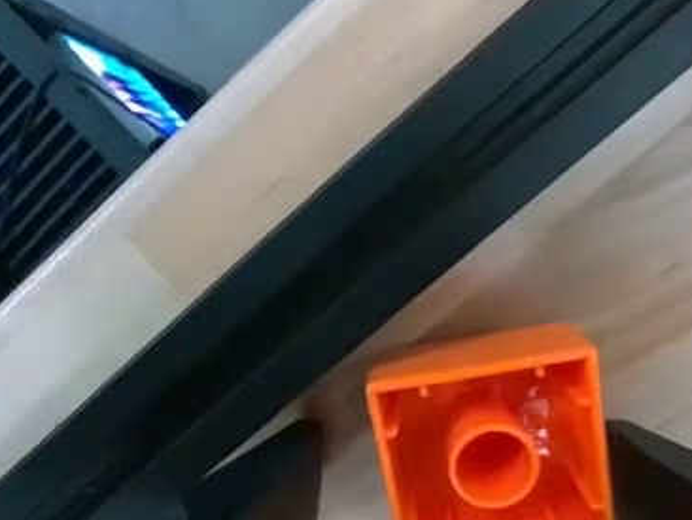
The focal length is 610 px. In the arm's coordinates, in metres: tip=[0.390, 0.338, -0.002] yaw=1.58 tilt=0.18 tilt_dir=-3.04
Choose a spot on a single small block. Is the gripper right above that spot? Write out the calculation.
Single small block: at (492, 477)
Where the gripper would land: (464, 443)
Gap right in the picture ≈ 0.003 m
Gap up in the picture ≈ 0.001 m
Picture right, in the arm's axes = (cos(yaw), sin(yaw)) = (cos(1.58), sin(1.58)) = (-0.009, 1.000)
Picture up, in the arm's axes = (-sin(yaw), cos(yaw)) = (-1.000, -0.009)
Move = gap right · picture right + gap up · picture up = 0.003 · (-0.009, 1.000) + 0.001 · (-1.000, -0.009) = (-0.001, 0.003) m
Goal = tip + move = (0.390, 0.338) + (-0.001, 0.003) = (0.389, 0.341) m
Distance to move = √((-0.001)² + 0.003²) = 0.003 m
Lined up (within 0.02 m)? 0.003 < 0.02, so yes
